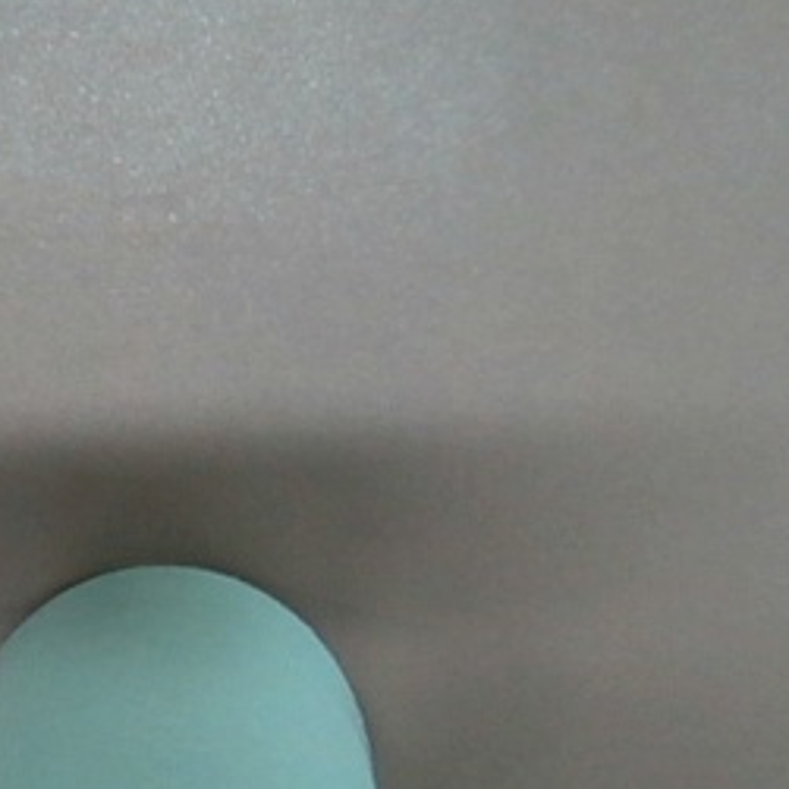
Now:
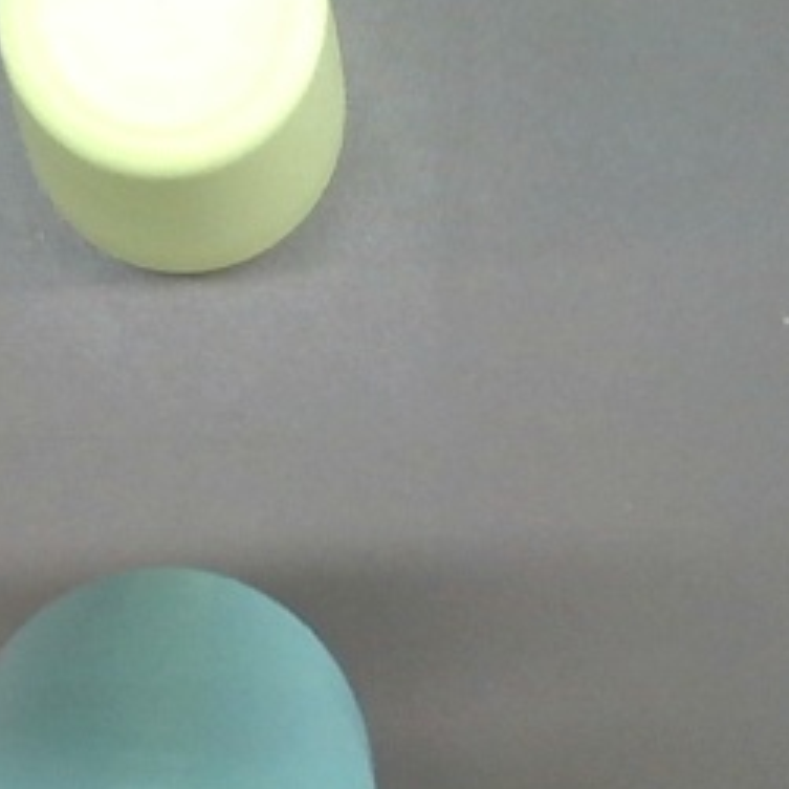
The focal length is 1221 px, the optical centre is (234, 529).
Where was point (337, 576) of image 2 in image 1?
[327, 460]
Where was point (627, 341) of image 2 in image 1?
out of view
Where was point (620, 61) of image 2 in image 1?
out of view
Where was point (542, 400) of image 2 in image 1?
[657, 173]
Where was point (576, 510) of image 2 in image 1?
[706, 353]
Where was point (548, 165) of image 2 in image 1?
out of view
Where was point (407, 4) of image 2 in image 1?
out of view
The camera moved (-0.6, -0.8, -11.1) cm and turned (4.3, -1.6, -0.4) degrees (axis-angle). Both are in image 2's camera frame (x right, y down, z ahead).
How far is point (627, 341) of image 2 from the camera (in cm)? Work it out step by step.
Match in image 1: out of view, so can't triangulate
Estimated depth ≈ 29.2 cm
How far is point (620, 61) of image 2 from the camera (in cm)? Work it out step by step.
Match in image 1: out of view, so can't triangulate
Estimated depth ≈ 28.4 cm
